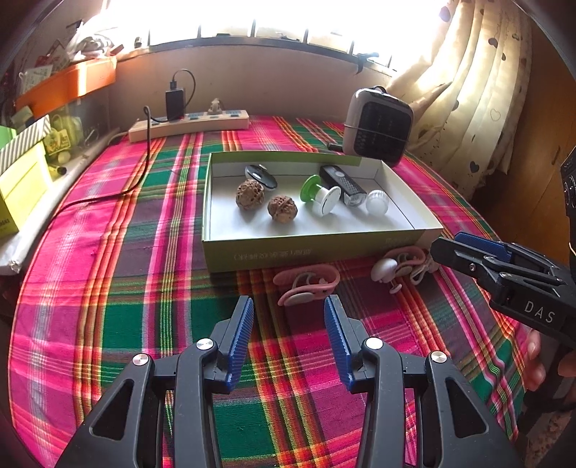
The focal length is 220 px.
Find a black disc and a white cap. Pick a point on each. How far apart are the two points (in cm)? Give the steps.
Black disc: pixel (261, 176), depth ~ 23.4 cm
White cap: pixel (377, 202), depth ~ 23.3 cm
Gap across the image ~ 13.2 cm
Depth gap = 23.4 - 23.3 = 0.1 cm
Distance = sqrt(gap across the image**2 + depth gap**2) = sqrt(13.2**2 + 0.1**2) = 13.2 cm
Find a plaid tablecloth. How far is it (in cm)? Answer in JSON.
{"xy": [119, 295], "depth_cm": 13.6}
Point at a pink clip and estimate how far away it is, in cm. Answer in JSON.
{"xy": [306, 284], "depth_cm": 15.6}
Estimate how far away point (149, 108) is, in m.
0.417
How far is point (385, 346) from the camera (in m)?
0.074
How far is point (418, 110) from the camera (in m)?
0.455
